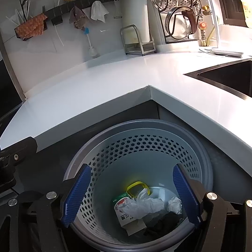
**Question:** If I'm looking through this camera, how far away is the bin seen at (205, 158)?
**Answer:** 19.5 centimetres

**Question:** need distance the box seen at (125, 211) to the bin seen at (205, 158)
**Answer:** 23.5 centimetres

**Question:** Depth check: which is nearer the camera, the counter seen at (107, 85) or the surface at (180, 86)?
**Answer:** the surface at (180, 86)

